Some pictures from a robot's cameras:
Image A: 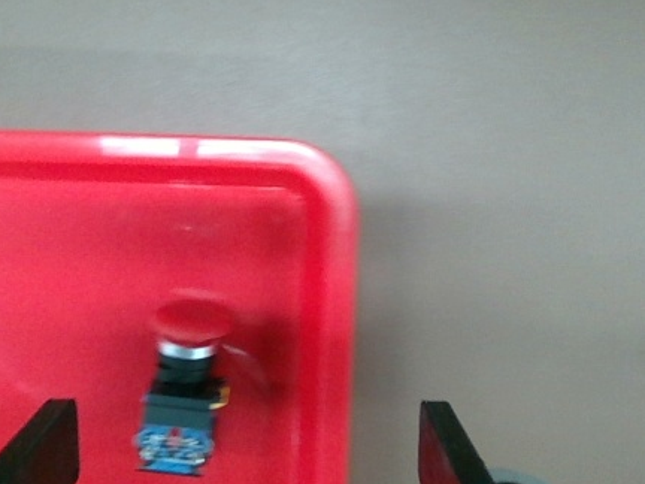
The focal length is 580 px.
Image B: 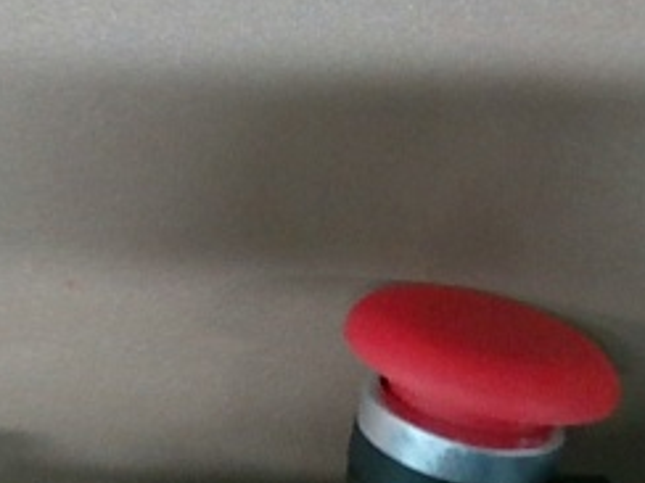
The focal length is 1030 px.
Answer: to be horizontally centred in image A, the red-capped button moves right.
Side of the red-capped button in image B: right.
